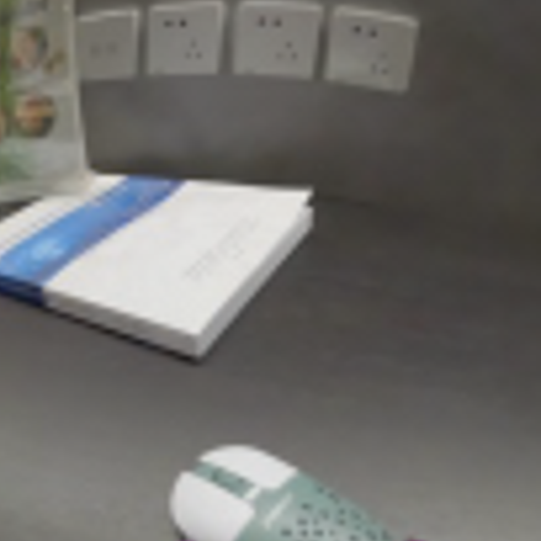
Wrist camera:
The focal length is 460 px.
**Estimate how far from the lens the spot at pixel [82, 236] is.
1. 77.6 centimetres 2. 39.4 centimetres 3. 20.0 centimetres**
2

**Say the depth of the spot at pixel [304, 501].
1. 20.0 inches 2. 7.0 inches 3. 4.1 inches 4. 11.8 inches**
2

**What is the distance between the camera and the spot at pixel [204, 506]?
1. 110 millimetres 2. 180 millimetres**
2

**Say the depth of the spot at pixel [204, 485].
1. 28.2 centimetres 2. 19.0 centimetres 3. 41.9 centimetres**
2

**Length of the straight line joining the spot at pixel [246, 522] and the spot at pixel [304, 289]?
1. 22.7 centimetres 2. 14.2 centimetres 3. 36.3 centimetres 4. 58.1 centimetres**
1

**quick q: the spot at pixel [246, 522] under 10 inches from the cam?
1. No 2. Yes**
2

